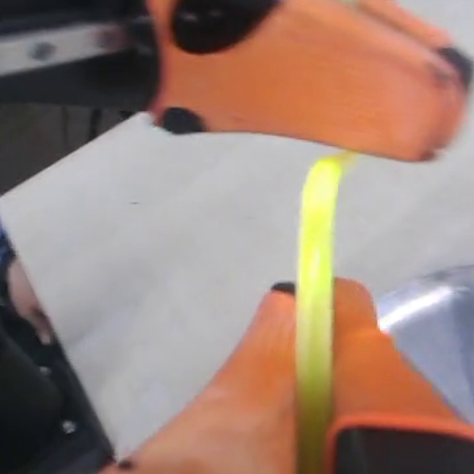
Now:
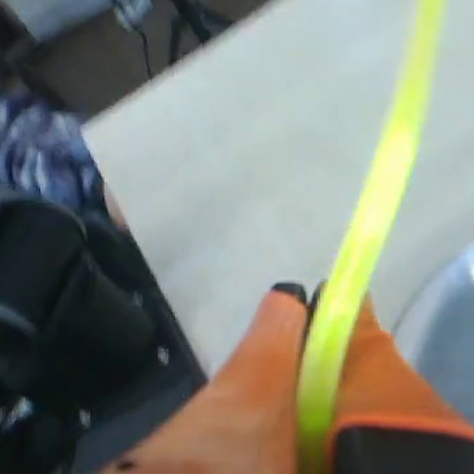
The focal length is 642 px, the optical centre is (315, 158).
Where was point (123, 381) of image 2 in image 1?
[26, 453]
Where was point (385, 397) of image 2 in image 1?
on the gripper
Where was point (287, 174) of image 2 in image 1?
[203, 243]
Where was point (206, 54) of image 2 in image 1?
[127, 130]
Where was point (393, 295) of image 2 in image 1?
hidden
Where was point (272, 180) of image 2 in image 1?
[188, 250]
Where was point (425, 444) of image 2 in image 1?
on the gripper
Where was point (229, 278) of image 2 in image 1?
[141, 346]
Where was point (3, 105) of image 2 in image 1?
out of view
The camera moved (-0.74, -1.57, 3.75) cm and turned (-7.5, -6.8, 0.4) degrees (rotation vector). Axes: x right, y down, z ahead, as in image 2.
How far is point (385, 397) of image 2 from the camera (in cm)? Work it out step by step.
Match in image 1: it moves with the camera, so can't triangulate
Depth ≈ 7.8 cm
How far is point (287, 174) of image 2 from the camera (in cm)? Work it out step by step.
Match in image 1: (203, 243)
Lens distortion: small
Without the rotation = (203, 243) rotated by (7.5, 6.8, -0.4) degrees = (281, 158)
Parallax in y = 158 - 174 = -16 px
Pixels from centre = 158 - 158 = 0 px
Depth = (focal length · move down - pixels from centre · move ahead) / parallax = (642 · (-1.57) - 0 · 3.75) / (-16) = (-1007.94 - 0) / (-16) = -1007.94 / (-16) = 63.0 cm
